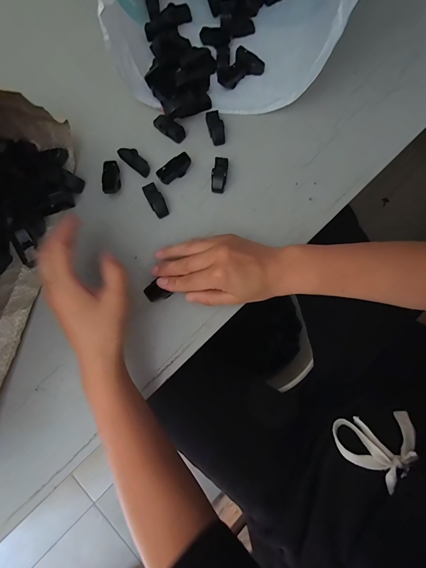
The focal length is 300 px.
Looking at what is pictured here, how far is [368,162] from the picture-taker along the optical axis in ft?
1.26

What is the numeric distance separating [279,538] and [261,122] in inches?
21.70

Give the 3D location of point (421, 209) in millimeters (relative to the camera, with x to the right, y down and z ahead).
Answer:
(679, -243, 968)

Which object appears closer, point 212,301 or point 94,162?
point 212,301

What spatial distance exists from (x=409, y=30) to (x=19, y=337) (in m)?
0.67

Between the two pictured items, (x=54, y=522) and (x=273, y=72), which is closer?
(x=273, y=72)

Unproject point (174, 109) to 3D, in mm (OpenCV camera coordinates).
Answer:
(-50, -224, 382)

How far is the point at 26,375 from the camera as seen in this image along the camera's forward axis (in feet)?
1.12

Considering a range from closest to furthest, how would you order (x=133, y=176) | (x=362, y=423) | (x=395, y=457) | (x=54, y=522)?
1. (x=395, y=457)
2. (x=362, y=423)
3. (x=133, y=176)
4. (x=54, y=522)

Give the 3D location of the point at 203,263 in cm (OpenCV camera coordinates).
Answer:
(-1.0, -2.1, 31.1)

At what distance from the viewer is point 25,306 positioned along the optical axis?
1.150ft

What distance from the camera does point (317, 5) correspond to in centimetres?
39.9

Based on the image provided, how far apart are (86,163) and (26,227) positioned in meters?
0.11

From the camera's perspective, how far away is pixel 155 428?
0.932ft

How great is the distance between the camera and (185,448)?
1.441 ft

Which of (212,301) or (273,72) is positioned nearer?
(212,301)

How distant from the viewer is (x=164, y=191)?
0.39 m

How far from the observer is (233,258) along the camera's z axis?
30.1 centimetres

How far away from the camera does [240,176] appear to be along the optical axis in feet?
1.25

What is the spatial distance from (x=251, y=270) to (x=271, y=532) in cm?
36.7

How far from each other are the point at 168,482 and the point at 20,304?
0.839ft

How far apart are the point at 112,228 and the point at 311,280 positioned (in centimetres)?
24.9

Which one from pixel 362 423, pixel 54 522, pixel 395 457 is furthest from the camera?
pixel 54 522
